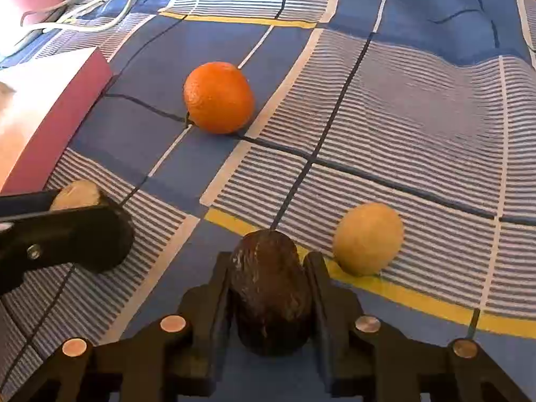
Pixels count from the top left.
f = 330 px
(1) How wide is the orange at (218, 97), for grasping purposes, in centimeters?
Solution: 3.5
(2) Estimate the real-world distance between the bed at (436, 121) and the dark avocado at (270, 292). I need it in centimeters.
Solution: 12.7
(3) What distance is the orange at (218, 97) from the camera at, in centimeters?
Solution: 16.0
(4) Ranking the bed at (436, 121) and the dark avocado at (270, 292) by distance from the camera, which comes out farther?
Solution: bed
